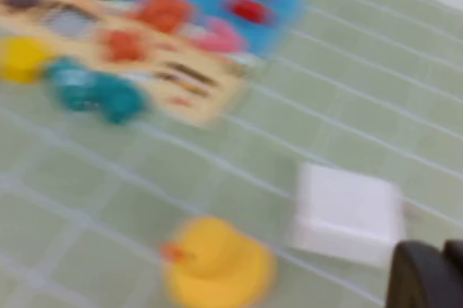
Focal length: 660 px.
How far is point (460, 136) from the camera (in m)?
0.438
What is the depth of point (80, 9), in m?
0.443
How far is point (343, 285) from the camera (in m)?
0.340
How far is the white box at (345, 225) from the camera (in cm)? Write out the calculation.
Real size ≈ 4.6 cm
Opposite edges: (338, 257), (359, 174)
Size in the image = √((359 − 338)² + (257 − 174)²) = 86 px
Distance = focal length × real size ÷ size in the image = 660 × 4.6 ÷ 86 = 35.3 cm
